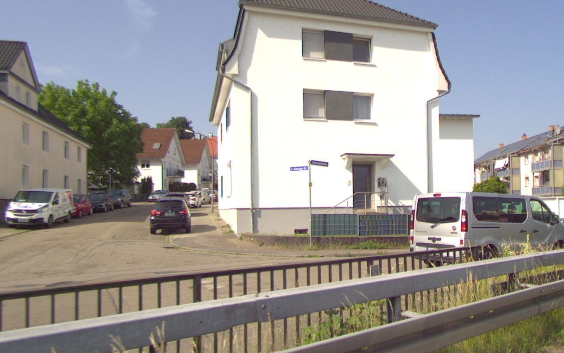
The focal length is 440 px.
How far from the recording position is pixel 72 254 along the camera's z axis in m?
14.4

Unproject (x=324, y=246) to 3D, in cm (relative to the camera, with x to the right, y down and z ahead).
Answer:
(164, 256, 1641)

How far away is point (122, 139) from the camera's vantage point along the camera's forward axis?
55.2 metres

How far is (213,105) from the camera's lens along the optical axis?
27.2 meters

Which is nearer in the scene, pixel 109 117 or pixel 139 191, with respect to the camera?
pixel 109 117

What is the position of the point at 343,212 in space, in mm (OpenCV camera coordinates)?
(2928, 1643, 20734)

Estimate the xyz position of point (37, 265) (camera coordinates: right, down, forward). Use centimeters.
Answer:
(-656, 234, 1257)

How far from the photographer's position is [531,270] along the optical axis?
19.3 ft

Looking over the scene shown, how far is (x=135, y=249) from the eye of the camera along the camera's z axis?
15318 mm

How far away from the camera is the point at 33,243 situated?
58.2ft

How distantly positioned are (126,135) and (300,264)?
4812 cm

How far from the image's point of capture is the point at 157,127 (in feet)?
253

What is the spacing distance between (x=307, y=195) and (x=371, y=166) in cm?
368

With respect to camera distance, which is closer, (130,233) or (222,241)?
(222,241)

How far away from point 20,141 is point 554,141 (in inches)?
1825

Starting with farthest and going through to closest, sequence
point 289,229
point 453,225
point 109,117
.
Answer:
point 109,117
point 289,229
point 453,225

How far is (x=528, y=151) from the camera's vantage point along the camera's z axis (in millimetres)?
51018

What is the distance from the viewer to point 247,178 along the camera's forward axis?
19910 mm

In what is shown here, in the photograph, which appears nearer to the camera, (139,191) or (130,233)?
(130,233)

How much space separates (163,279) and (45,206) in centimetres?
1628

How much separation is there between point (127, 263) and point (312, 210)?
31.8ft

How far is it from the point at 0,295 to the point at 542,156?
52.4 meters

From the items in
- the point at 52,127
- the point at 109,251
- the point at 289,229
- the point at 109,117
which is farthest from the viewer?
the point at 109,117
